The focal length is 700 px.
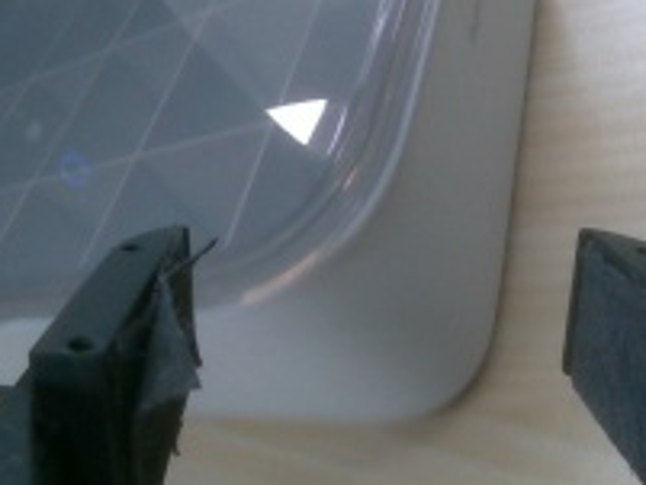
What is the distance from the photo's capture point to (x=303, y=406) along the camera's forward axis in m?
0.20

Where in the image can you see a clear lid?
(168, 114)

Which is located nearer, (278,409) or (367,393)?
(367,393)

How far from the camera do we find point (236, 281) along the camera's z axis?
15.1cm

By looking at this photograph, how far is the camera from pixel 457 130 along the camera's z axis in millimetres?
184

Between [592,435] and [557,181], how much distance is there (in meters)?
0.08

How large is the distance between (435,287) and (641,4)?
0.494ft

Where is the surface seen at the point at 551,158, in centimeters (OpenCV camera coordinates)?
(7.5, -2.8, 22.9)

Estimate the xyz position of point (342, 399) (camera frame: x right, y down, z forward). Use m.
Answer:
(0.005, 0.043, 0.190)

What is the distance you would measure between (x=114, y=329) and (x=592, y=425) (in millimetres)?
142

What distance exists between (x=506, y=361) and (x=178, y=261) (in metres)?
0.13

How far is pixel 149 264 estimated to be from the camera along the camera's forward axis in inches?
3.41

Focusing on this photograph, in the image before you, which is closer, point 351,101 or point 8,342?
point 351,101

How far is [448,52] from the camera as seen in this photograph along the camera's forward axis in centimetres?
18.1

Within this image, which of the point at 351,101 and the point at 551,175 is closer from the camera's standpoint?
the point at 351,101

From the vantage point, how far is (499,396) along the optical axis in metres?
0.19

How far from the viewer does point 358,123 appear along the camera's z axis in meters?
0.16

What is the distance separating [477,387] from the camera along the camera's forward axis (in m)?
0.20
